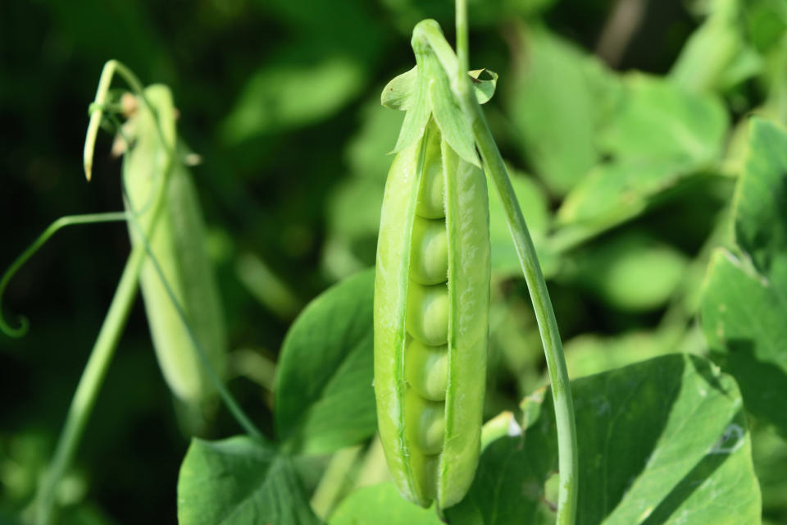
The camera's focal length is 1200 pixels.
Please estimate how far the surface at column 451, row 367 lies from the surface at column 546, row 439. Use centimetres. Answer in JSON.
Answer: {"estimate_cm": 4.0}
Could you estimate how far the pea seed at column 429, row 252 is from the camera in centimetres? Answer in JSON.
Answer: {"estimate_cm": 17.1}
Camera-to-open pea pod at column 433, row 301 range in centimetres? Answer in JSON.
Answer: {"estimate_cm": 17.5}
